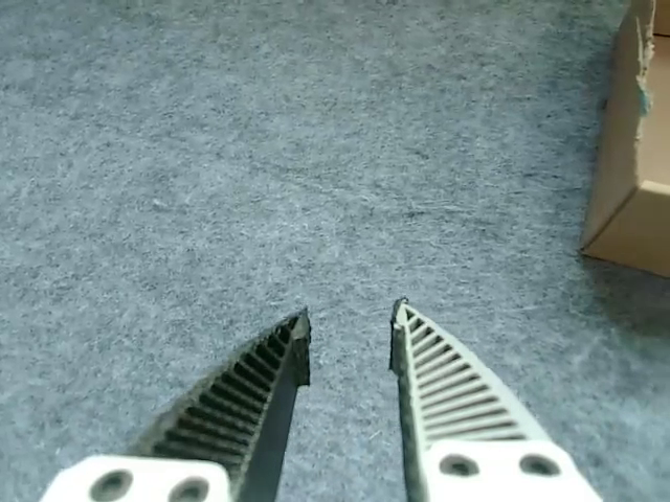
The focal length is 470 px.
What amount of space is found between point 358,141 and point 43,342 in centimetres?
17.3

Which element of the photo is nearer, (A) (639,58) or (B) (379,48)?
(A) (639,58)

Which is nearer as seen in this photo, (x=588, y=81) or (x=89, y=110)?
(x=588, y=81)

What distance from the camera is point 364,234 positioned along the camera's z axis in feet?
0.71

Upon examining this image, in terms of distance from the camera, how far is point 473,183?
0.23m

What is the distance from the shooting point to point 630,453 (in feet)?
0.55

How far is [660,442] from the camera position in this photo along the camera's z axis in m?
0.17

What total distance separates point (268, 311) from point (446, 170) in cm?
10.9

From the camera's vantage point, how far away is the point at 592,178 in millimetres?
220

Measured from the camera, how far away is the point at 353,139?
0.24m

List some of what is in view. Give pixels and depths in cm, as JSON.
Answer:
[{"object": "box", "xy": [628, 157], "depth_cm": 17.4}]

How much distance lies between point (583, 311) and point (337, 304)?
100 millimetres

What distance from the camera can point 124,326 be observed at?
0.21 meters

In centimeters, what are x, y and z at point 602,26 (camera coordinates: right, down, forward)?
(15.2, -12.7, 26.8)

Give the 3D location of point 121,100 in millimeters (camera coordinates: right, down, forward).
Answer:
(-122, -87, 274)

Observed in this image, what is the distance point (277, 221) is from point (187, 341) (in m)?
0.07

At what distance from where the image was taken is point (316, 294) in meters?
0.20
